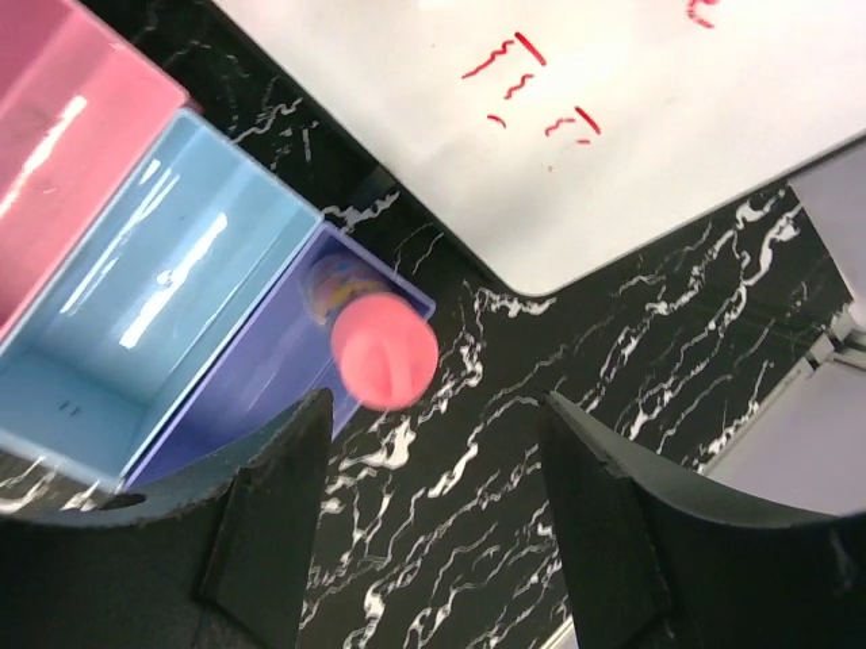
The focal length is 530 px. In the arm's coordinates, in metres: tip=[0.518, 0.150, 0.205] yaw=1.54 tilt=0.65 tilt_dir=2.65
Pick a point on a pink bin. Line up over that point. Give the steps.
Pink bin: pixel (85, 104)
Where the gripper would land: (380, 333)
Offset right in the picture ≈ -0.118 m
Offset up in the picture ≈ 0.095 m
Picture right, in the arm's axes = (cos(yaw), sin(yaw)) = (cos(1.54), sin(1.54)) = (0.031, 1.000)
Picture up, in the arm's axes = (-sin(yaw), cos(yaw)) = (-1.000, 0.031)
Move = offset right * picture right + offset up * picture up = -0.118 * (0.031, 1.000) + 0.095 * (-1.000, 0.031) = (-0.099, -0.115) m
New position = tip + move = (0.518, 0.150) + (-0.099, -0.115) = (0.419, 0.035) m
Distance to move = sqrt((-0.099)^2 + (-0.115)^2) = 0.152 m
Lined up already (within 0.02 m)? 0.152 >= 0.02, so no
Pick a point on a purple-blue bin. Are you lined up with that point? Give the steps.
Purple-blue bin: pixel (278, 358)
Where the gripper would land: (380, 333)
Offset right in the picture ≈ -0.037 m
Offset up in the picture ≈ -0.051 m
Picture right, in the arm's axes = (cos(yaw), sin(yaw)) = (cos(1.54), sin(1.54)) = (0.031, 1.000)
Picture up, in the arm's axes = (-sin(yaw), cos(yaw)) = (-1.000, 0.031)
Move = offset right * picture right + offset up * picture up = -0.037 * (0.031, 1.000) + (-0.051) * (-1.000, 0.031) = (0.050, -0.039) m
New position = tip + move = (0.518, 0.150) + (0.050, -0.039) = (0.568, 0.111) m
Distance to move = sqrt(0.050^2 + (-0.039)^2) = 0.063 m
Lined up (within 0.02 m)? 0.063 >= 0.02, so no
